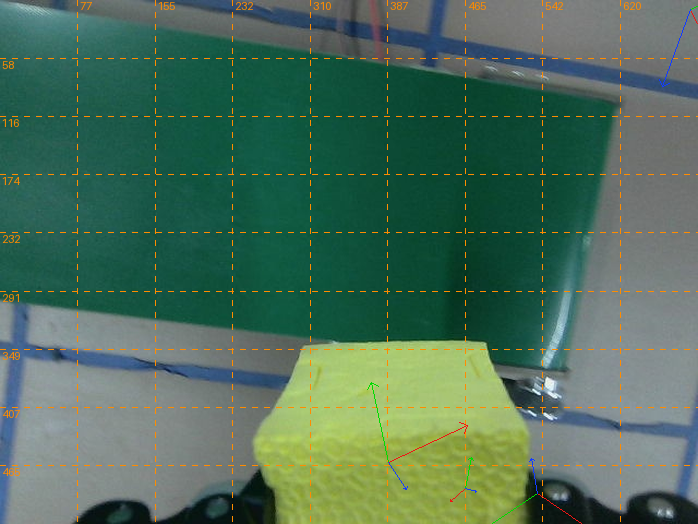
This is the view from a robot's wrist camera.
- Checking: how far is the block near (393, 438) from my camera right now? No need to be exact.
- Around 12 centimeters.
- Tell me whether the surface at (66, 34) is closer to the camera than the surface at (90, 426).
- Yes.
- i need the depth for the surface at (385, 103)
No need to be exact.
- I'd estimate 26 centimeters.
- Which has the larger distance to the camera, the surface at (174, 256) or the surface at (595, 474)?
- It would be the surface at (595, 474).
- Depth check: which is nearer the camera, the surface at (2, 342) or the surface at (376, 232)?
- The nearer one is the surface at (376, 232).
